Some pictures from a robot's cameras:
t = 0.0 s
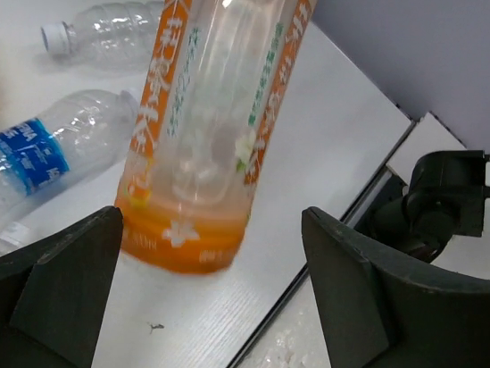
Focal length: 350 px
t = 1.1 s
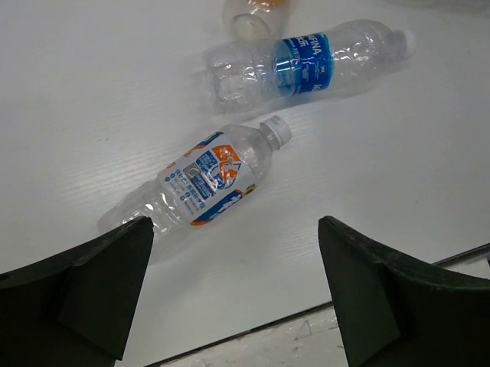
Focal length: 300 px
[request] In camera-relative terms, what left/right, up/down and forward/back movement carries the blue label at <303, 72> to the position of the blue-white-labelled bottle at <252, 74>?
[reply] 47 millimeters to the left, then 2 millimeters down, then 0 millimeters forward
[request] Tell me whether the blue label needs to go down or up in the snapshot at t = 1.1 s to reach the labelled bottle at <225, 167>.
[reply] down
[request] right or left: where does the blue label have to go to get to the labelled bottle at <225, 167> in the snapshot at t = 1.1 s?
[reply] left
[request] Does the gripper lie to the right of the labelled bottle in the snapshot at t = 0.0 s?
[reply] yes
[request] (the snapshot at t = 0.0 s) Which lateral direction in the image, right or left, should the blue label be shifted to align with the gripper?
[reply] right
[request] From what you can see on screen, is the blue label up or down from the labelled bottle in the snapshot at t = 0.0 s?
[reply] down
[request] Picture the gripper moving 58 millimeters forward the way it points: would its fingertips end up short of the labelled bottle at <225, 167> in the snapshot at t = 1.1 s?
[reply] yes
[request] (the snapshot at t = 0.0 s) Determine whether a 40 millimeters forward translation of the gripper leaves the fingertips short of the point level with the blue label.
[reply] yes
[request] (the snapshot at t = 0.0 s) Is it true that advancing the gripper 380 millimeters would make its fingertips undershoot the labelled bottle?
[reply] no
